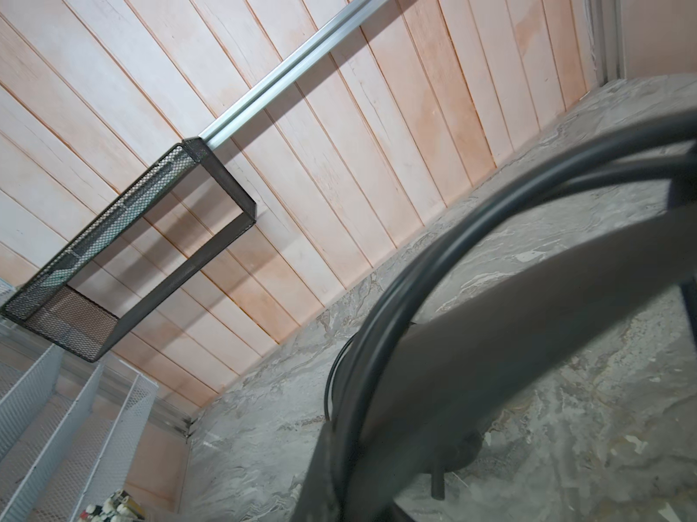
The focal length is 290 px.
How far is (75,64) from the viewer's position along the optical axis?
0.43 meters

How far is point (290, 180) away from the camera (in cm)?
57.0

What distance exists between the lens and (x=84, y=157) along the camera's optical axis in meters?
0.47

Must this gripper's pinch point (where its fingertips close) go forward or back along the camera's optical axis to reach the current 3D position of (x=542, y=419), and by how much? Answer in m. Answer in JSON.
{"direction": "forward", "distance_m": 0.206}

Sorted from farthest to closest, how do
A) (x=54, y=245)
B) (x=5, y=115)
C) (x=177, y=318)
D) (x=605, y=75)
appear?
(x=605, y=75)
(x=177, y=318)
(x=54, y=245)
(x=5, y=115)

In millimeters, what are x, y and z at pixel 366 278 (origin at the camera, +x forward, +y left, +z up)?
(631, -36, -36)

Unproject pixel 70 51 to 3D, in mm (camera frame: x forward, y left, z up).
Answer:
(422, 402, 284)

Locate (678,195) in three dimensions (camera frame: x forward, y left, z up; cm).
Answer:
(7.6, -8.2, 1.5)

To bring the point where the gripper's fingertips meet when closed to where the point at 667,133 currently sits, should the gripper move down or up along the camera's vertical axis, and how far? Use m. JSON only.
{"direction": "up", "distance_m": 0.076}

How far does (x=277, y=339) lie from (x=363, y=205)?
0.35 metres

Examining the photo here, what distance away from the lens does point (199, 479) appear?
1.680ft

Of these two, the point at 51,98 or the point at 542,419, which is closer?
the point at 542,419

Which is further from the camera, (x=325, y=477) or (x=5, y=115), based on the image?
(x=5, y=115)

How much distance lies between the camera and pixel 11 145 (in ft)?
1.43

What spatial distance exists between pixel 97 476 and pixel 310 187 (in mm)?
518

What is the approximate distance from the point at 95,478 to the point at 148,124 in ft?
1.59

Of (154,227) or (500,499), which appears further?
(154,227)

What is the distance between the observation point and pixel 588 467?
25.8 centimetres

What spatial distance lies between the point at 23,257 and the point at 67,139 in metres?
0.21

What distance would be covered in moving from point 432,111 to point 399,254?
274mm

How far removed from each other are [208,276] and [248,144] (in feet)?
0.84

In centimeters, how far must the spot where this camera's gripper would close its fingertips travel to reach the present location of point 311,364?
47.8

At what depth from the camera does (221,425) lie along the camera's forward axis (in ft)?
1.89

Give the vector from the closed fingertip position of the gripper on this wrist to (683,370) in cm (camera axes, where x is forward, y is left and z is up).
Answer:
(17.5, -30.4, -3.9)

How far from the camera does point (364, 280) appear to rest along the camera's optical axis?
0.63 m

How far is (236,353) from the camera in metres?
0.67

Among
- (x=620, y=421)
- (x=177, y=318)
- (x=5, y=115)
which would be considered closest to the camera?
(x=620, y=421)
